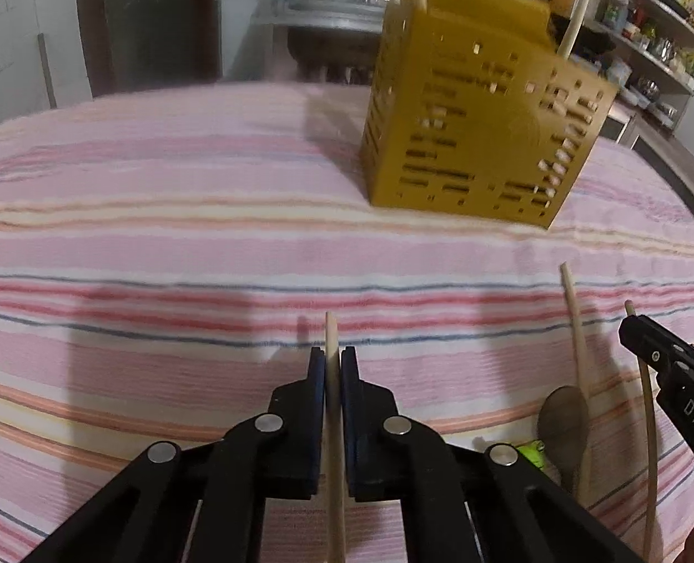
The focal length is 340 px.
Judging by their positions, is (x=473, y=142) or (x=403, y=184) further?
(x=403, y=184)

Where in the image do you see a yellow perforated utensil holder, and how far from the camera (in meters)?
(476, 131), 0.179 meters

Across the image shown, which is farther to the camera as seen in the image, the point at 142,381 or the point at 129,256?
the point at 129,256

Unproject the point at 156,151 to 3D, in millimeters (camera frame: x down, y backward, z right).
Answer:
(-101, -223, -148)

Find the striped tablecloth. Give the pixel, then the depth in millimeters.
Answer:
(165,231), 178 millimeters

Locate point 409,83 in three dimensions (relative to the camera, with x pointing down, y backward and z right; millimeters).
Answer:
(-103, -156, 34)

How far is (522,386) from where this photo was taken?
152 millimetres

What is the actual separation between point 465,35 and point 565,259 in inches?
6.63

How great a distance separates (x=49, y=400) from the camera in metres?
0.107

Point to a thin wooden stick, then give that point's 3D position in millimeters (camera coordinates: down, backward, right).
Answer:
(330, 334), at (20, -129, -6)

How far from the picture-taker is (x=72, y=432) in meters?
0.103

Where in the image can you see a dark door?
(148, 4)

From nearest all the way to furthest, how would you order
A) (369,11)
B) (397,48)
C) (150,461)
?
(150,461) < (397,48) < (369,11)

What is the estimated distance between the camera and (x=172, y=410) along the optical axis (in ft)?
0.403

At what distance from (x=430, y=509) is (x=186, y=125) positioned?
306 mm

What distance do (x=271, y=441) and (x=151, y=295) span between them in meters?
0.121

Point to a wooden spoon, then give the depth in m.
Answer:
(564, 427), 0.135 m

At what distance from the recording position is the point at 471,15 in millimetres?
176

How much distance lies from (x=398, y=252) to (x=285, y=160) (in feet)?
0.359

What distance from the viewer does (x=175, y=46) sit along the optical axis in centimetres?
107.1

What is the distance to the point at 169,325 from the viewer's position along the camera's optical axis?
5.71 inches

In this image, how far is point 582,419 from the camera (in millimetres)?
136
